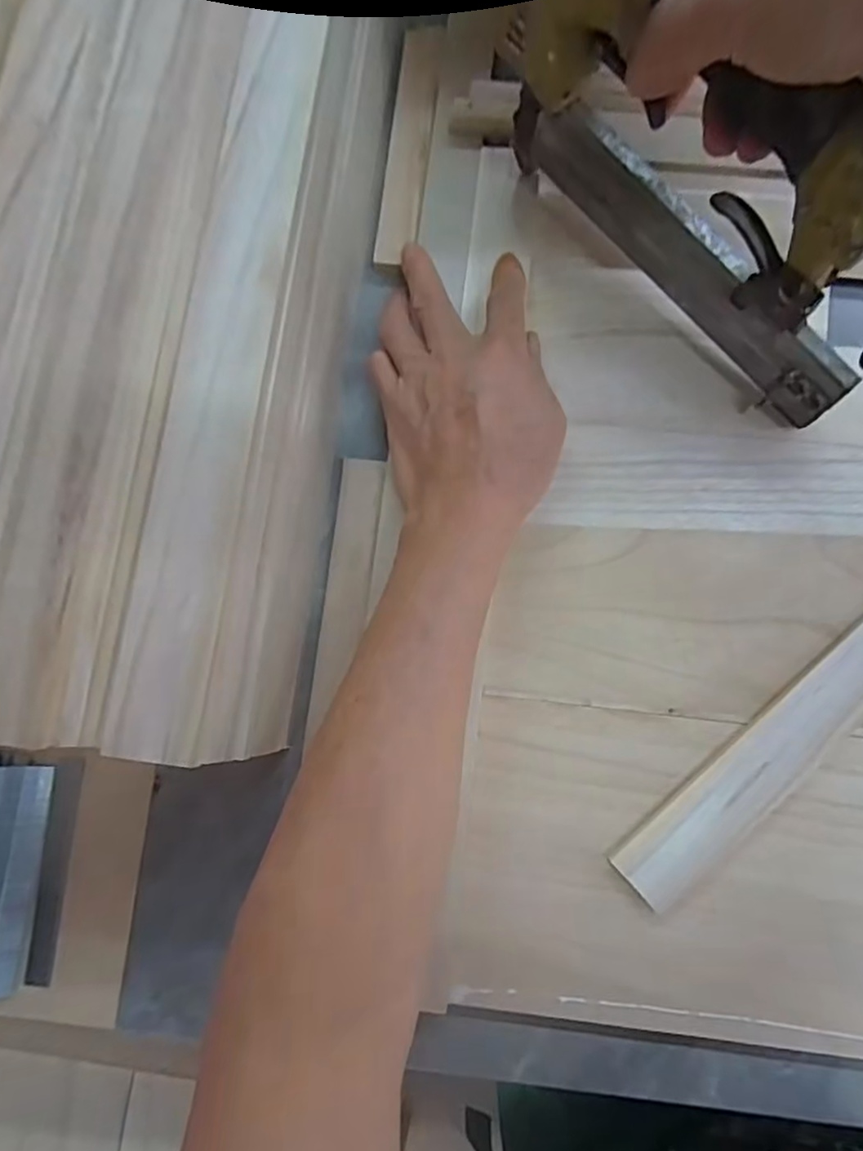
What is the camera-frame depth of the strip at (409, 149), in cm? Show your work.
Opposite edges: (427, 25), (391, 272)
Physical span across the line of sight: about 14.2 cm
Apparent span = sqrt((427 - 391)^2 + (272 - 25)^2) = 250 px
Focal length: about 620 px
Distance = focal length * physical span / apparent span = 620 * 14.2 / 250 = 35.2 cm
